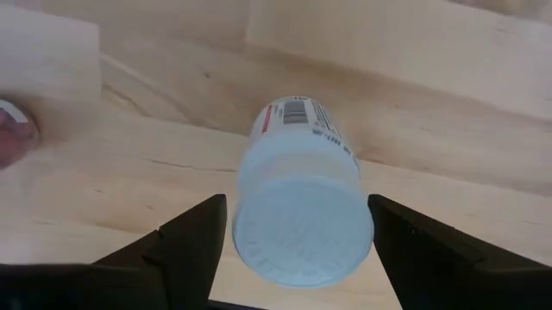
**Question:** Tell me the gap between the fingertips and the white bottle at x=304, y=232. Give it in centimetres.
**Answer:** 2.5 cm

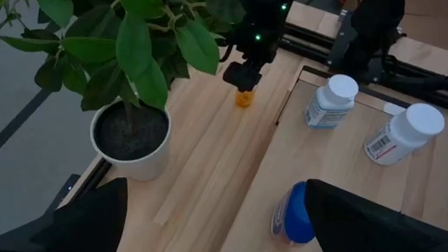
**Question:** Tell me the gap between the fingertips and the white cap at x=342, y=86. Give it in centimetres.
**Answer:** 33.7 cm

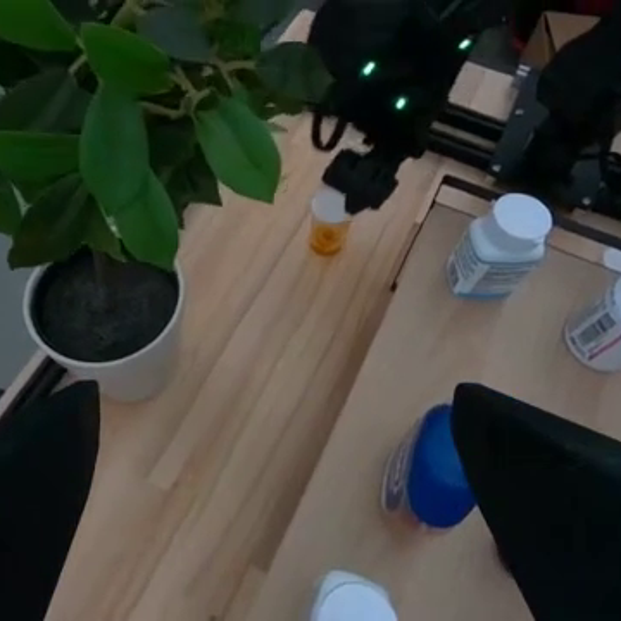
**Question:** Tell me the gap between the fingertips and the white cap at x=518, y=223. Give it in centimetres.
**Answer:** 33.2 cm

